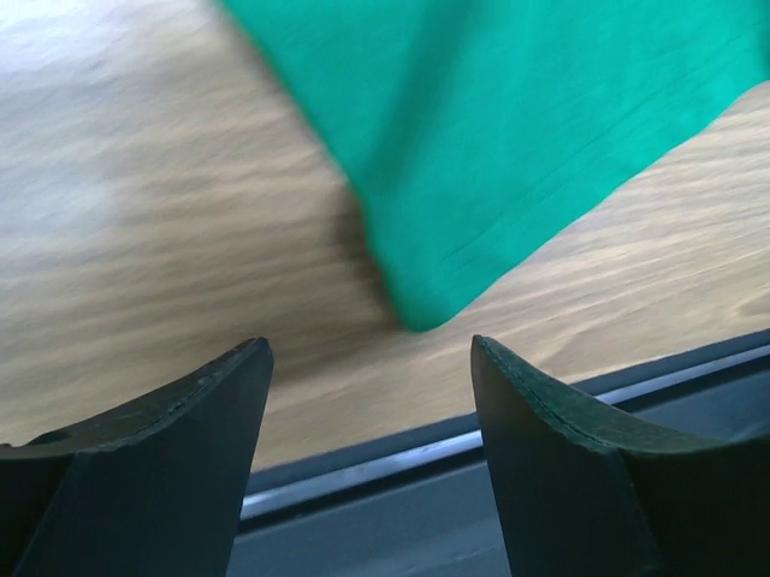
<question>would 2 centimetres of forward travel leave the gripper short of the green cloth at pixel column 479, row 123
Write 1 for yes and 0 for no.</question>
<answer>1</answer>
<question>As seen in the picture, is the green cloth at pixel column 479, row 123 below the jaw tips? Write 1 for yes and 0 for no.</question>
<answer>0</answer>
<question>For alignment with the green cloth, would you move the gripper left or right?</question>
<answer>Right</answer>
